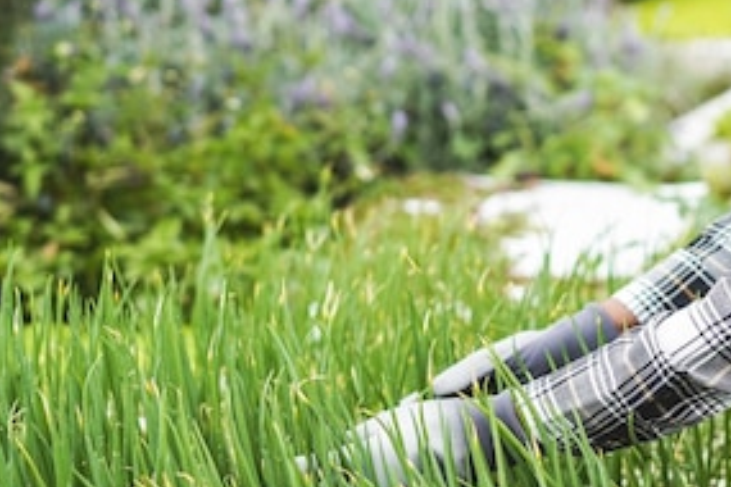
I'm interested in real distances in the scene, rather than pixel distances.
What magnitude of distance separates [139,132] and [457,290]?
159 centimetres

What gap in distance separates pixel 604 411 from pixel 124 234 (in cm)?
186

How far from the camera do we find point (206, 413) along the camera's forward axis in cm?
216

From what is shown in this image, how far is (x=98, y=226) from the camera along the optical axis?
12.4 feet

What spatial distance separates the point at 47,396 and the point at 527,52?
273 centimetres

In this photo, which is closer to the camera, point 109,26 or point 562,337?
point 562,337

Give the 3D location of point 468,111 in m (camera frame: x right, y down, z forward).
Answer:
(0.25, -0.32, 4.57)

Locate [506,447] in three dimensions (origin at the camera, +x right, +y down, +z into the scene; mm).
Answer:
(156, 225, 2124)

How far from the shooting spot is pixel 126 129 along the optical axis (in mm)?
4079

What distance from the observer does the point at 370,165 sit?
4.31 m

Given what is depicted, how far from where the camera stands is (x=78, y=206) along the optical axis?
379cm

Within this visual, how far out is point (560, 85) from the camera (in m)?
4.89

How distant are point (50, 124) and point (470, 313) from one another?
5.25 ft

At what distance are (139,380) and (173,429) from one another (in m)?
0.13

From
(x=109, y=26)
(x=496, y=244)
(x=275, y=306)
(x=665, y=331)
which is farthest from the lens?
(x=109, y=26)

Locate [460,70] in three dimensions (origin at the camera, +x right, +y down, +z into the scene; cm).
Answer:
(23, -41, 457)

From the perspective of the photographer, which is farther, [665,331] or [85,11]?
[85,11]

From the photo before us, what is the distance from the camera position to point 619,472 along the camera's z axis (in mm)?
2277

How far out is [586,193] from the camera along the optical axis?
412cm

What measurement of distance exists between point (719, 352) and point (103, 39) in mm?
2731

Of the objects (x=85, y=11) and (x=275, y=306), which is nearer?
(x=275, y=306)

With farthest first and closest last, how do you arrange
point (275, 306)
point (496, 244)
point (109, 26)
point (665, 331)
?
point (109, 26), point (496, 244), point (275, 306), point (665, 331)

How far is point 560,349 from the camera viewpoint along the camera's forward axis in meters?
2.22
